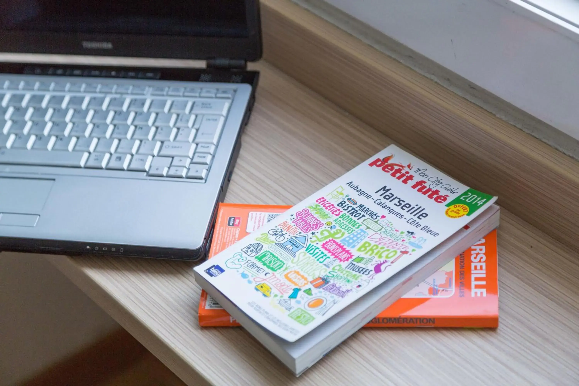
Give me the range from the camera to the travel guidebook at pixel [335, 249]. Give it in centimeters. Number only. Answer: 58.8
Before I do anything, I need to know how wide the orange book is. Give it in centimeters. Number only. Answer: 9.8
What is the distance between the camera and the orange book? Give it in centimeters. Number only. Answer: 57.0
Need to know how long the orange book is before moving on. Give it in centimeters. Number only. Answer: 20.5
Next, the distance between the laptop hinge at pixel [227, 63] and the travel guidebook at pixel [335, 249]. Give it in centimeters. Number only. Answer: 22.3
